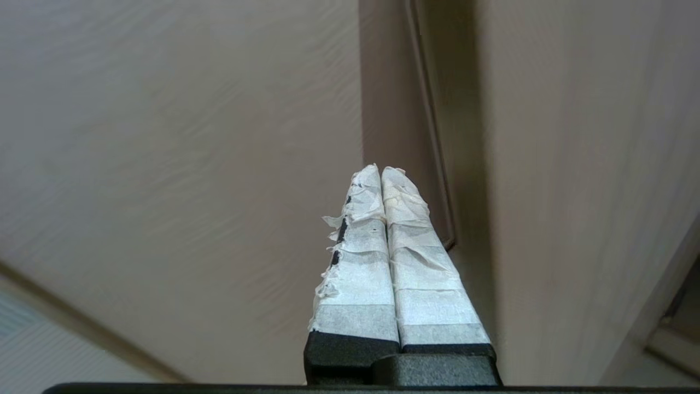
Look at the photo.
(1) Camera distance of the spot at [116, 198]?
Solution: 42.3cm
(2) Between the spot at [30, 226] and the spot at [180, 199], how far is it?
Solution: 16.7cm
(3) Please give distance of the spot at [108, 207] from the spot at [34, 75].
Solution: 15.2cm
